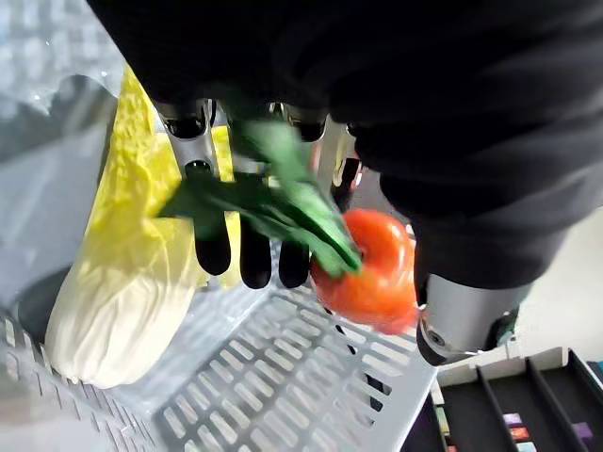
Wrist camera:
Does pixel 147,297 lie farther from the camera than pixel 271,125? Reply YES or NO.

YES

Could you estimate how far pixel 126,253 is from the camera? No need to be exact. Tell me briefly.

I'd say 189 millimetres.

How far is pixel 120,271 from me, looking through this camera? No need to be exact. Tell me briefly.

I'd estimate 188 millimetres.

